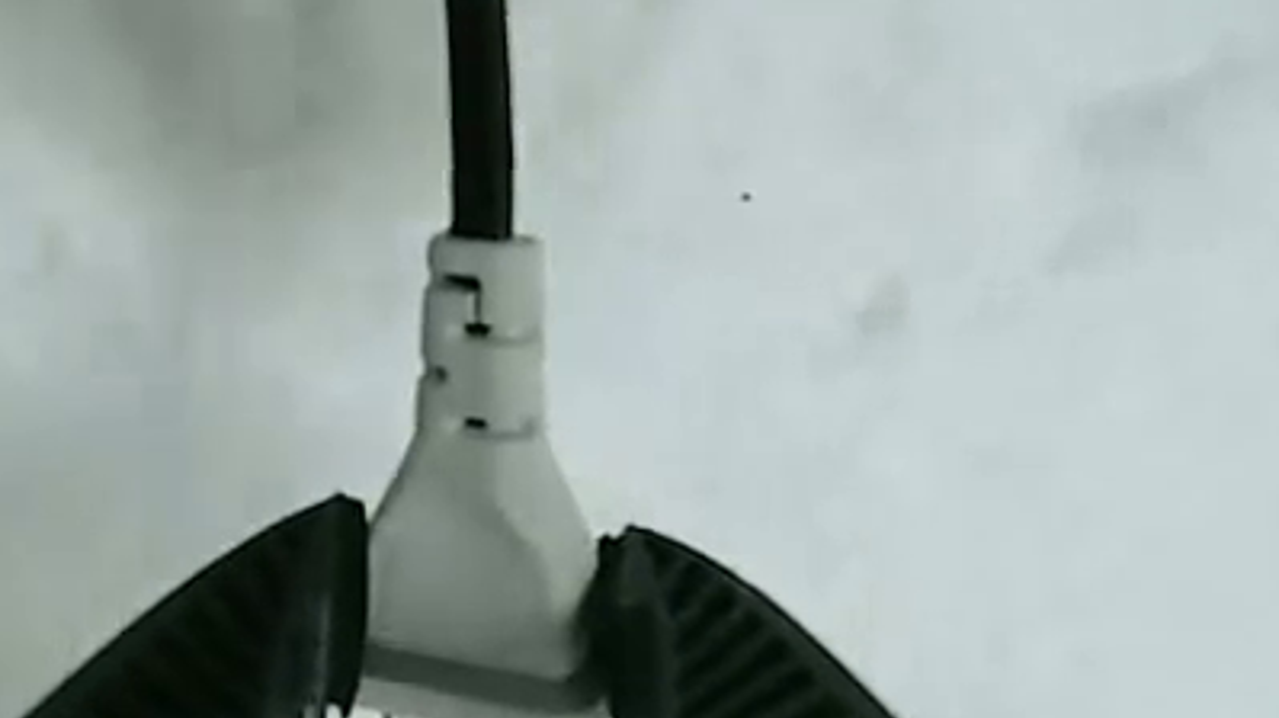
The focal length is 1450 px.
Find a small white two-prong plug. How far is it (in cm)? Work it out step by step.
Position in the image: (482, 543)
Edges: (373, 557), (594, 557)
Size in the image = 594 − 373 = 221 px
Real size ≈ 1.9 cm
Depth = focal length × real size ÷ size in the image = 1450 × 1.9 ÷ 221 = 12.5 cm
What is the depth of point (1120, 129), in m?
0.155
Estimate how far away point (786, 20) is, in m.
0.152
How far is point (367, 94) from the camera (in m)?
0.155
